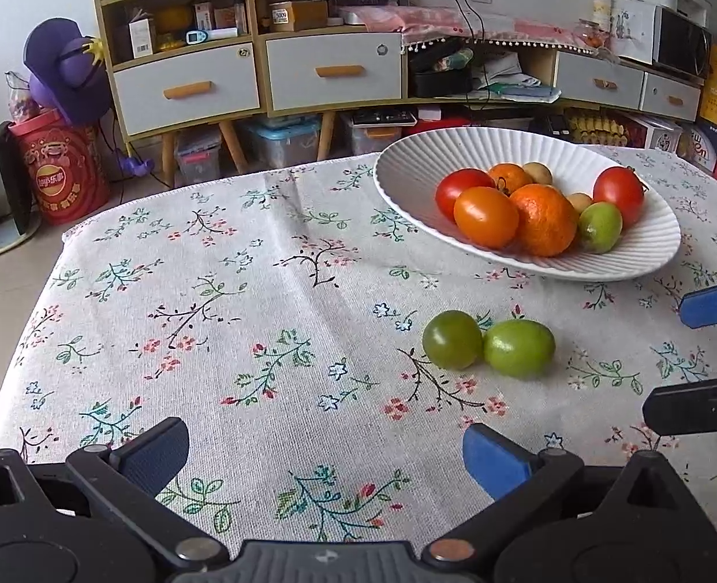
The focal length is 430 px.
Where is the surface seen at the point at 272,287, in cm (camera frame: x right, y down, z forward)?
(-4.9, -0.3, 24.4)

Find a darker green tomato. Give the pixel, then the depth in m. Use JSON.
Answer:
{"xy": [452, 340], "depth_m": 0.186}

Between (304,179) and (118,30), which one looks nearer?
(304,179)

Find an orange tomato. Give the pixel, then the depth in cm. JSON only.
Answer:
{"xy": [485, 216], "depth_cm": 20.7}

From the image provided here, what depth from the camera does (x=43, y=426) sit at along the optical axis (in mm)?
164

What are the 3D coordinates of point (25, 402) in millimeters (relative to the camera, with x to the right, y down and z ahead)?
(-178, 56, 174)

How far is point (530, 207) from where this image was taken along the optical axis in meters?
0.213

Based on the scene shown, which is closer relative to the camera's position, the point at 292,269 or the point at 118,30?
the point at 292,269

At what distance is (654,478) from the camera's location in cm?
7.2

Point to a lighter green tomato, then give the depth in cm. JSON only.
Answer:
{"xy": [520, 345], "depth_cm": 17.9}

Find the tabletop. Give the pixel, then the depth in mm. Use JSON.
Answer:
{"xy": [235, 286], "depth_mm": 247}

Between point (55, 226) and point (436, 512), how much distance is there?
132.2 cm

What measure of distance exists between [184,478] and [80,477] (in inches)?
3.46

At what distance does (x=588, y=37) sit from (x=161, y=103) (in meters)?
1.491

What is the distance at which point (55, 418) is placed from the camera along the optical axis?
169 millimetres

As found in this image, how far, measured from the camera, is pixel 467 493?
0.146 metres

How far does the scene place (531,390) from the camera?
7.22 inches

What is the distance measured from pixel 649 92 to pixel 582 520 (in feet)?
6.090

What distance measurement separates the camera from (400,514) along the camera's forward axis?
0.140 meters

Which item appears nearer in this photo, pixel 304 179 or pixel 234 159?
pixel 304 179

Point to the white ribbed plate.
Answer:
(627, 260)

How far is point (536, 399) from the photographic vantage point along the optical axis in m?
0.180
